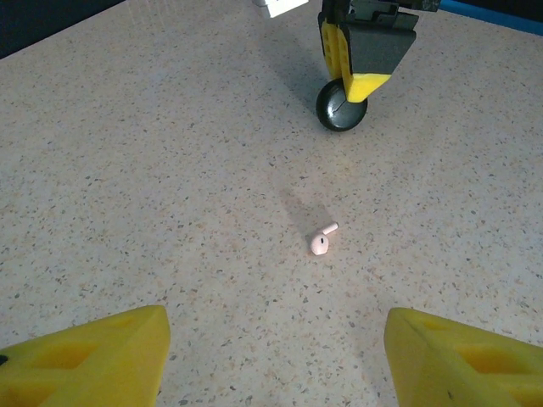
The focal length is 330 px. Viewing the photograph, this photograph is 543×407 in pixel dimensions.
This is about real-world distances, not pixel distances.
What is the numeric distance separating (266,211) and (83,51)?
1.133ft

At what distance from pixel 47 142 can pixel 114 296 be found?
190mm

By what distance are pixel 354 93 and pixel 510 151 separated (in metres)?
0.16

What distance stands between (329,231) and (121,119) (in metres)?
0.24

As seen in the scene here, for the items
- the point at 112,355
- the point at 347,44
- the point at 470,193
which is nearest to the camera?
the point at 112,355

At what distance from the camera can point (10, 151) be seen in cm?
31.6

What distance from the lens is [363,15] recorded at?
0.25 meters

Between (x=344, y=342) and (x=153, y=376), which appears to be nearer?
(x=153, y=376)

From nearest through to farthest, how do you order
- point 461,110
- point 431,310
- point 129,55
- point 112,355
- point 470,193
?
point 112,355
point 431,310
point 470,193
point 461,110
point 129,55

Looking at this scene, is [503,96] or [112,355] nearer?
[112,355]

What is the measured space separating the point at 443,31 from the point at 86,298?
1.688 ft

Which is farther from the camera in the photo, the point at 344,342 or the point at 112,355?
the point at 344,342

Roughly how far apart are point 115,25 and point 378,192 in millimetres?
432

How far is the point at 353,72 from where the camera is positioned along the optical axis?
265 millimetres

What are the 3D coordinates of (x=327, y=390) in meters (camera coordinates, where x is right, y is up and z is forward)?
(0.033, -0.112, 0.197)

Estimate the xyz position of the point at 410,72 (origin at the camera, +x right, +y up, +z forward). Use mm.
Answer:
(164, 154, 387)

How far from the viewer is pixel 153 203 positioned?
0.28 m

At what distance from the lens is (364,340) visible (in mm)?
213

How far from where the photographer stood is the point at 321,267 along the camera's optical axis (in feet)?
0.80

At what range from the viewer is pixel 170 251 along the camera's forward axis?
0.25 m

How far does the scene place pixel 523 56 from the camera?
1.328 feet

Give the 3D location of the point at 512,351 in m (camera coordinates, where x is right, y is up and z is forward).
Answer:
(0.047, -0.029, 0.063)

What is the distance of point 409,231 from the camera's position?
0.855 feet
